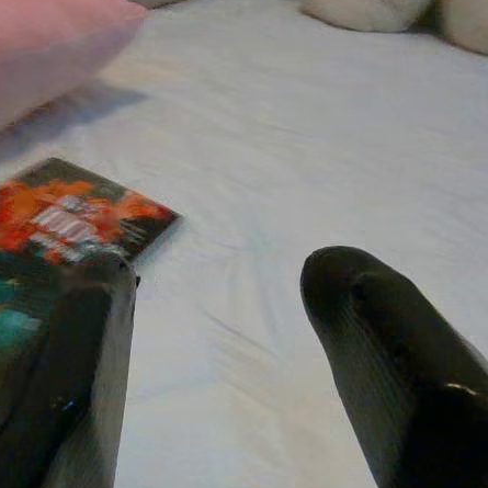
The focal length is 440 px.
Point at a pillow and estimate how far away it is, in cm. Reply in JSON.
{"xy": [359, 7], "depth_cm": 85.2}
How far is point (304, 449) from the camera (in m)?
0.223
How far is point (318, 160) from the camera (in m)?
0.457
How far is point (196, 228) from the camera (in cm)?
34.4
